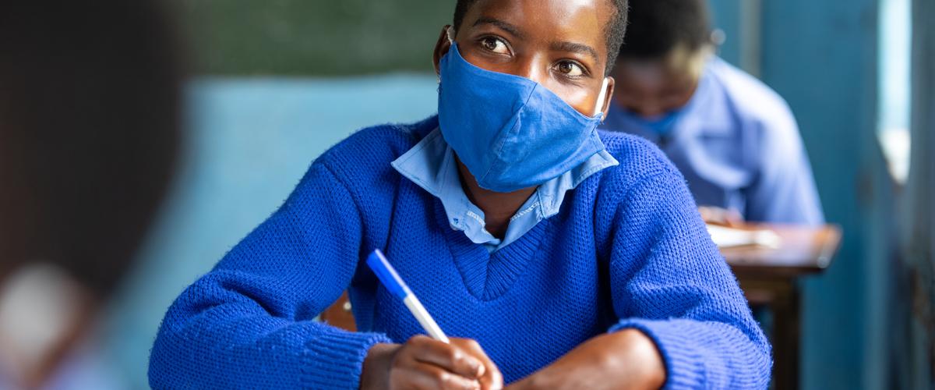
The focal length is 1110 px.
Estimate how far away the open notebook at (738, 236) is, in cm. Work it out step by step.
Opposite edges: (710, 235), (780, 243)
Actual span ≈ 17.9 cm
Span in pixels = √((780 - 710)² + (243 - 235)²) = 70 px
Depth = focal length · actual span / span in pixels = 1110 · 17.9 / 70 = 283.8 cm
